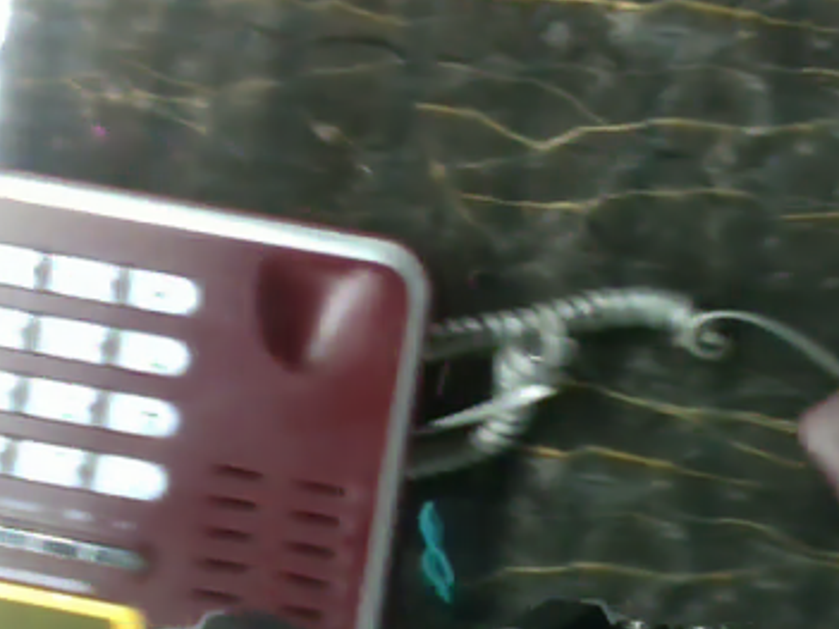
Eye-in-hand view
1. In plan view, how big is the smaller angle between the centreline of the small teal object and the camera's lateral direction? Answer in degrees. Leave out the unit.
76
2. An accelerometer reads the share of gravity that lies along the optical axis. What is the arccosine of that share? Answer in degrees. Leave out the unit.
5
